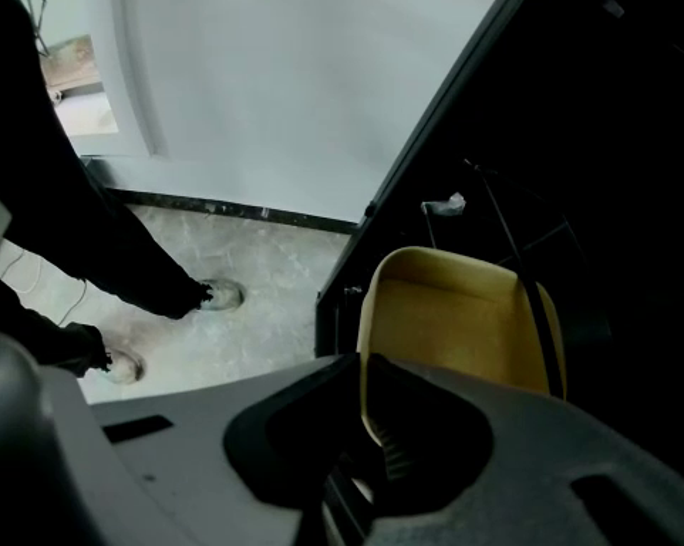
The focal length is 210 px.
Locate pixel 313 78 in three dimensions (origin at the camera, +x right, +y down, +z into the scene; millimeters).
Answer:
(-70, -404, 349)

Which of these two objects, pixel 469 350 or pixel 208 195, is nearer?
pixel 469 350

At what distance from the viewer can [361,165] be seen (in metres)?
0.579

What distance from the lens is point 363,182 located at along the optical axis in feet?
2.111

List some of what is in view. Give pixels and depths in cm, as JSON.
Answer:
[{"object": "yellow container", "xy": [461, 320], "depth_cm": 14.6}]

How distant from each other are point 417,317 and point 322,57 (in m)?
0.490

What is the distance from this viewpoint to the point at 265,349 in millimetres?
634

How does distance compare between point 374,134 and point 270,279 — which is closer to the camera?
point 374,134

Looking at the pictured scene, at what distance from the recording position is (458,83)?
4.64 inches

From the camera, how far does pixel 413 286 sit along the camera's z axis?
15.0cm

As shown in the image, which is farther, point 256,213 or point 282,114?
point 256,213

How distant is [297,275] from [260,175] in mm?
353

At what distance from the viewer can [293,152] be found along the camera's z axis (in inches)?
21.17

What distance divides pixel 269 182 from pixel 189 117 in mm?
298

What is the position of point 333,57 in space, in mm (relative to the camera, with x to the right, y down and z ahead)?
(-27, -418, 304)

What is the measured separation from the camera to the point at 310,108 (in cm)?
41.7

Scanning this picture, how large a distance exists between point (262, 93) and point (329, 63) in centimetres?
16.4

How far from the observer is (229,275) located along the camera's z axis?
2.274 feet
